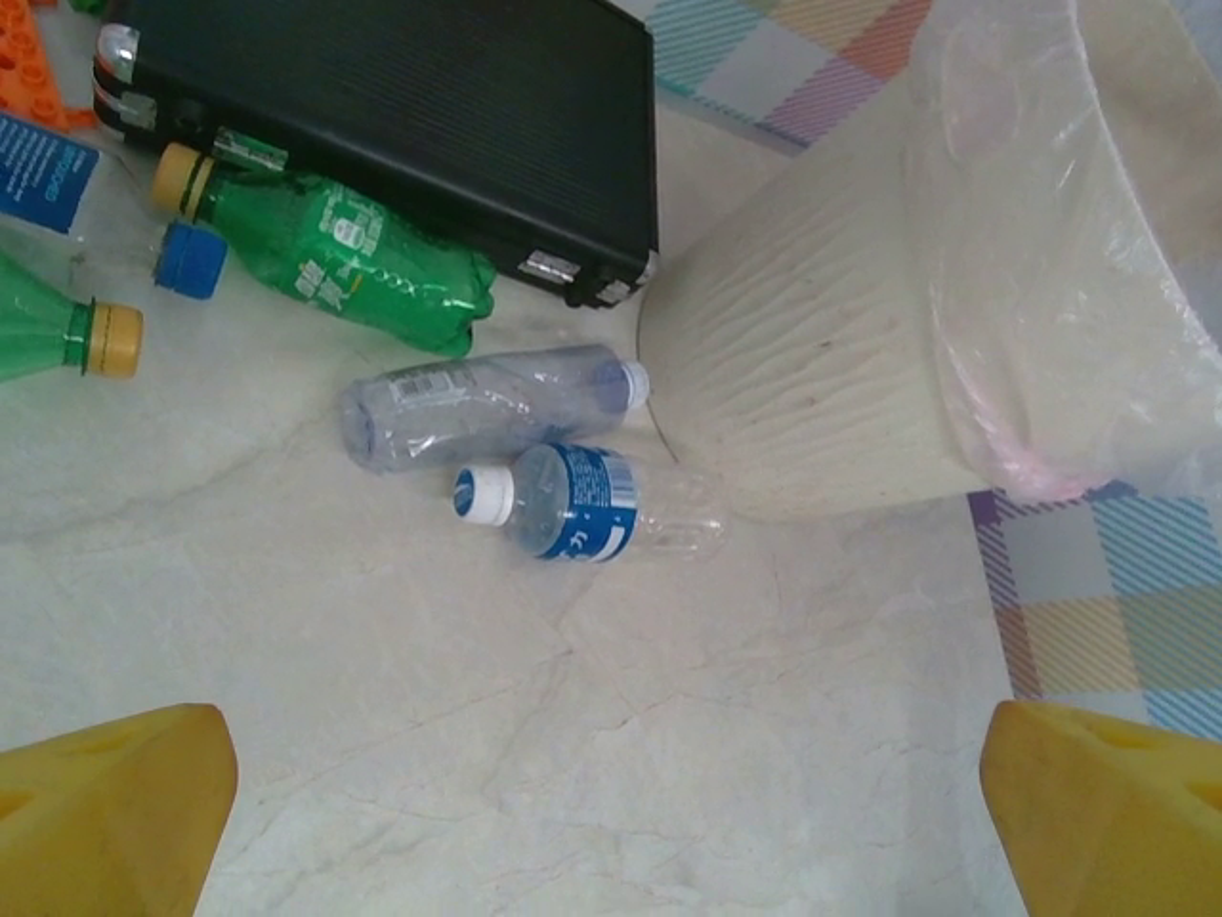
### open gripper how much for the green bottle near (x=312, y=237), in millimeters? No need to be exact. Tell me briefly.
About 58 millimetres across.

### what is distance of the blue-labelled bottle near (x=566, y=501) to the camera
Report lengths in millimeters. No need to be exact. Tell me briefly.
380 millimetres or so.

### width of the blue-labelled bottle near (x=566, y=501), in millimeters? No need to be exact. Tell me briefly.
Something like 59 millimetres.

